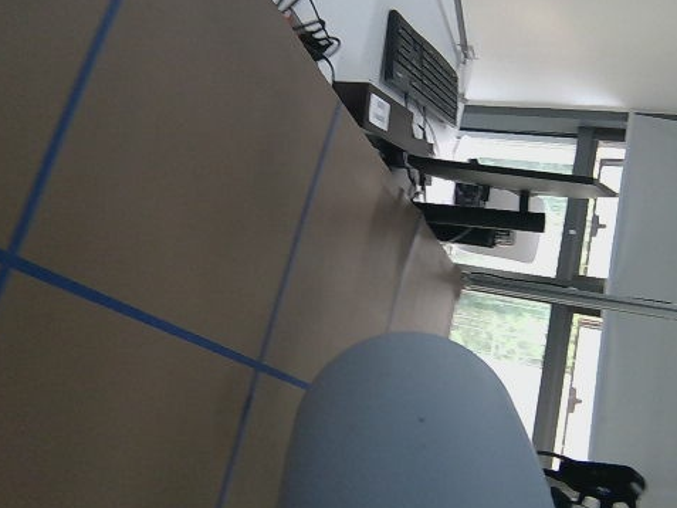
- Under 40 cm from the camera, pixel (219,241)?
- No.
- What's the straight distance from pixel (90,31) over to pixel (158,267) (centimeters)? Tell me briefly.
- Roughly 23.2 cm.
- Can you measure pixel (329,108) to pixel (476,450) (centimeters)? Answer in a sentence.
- I'd say 77.1 cm.
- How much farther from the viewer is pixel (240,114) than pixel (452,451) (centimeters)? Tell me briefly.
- 54.4 cm.
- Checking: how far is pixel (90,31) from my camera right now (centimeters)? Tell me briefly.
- 54.0 cm.
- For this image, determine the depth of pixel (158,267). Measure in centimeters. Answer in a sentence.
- It's 66.4 cm away.
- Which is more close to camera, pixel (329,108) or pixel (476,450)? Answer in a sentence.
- That's pixel (476,450).
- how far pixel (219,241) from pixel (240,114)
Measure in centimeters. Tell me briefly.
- roughly 14.7 cm
